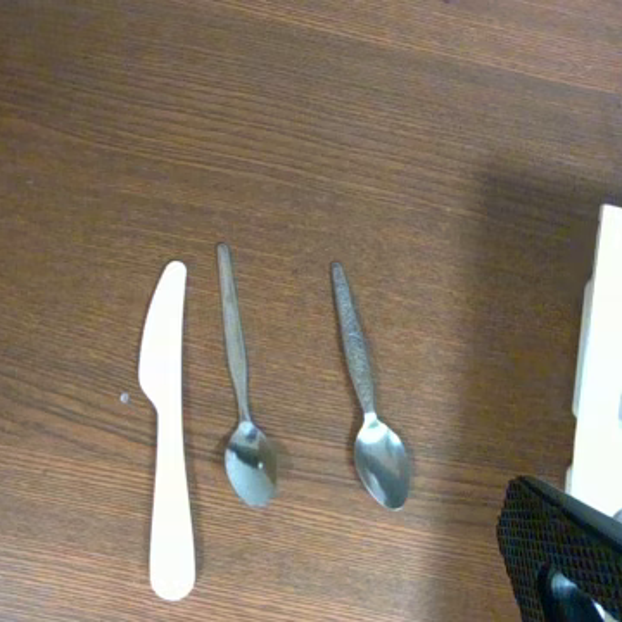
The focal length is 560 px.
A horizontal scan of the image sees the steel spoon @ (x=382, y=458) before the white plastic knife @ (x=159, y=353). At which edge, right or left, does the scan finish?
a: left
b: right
a

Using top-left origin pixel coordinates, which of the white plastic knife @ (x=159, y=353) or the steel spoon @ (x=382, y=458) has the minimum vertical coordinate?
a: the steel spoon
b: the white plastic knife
b

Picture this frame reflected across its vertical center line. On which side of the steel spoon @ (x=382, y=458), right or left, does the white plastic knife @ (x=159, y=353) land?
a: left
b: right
b

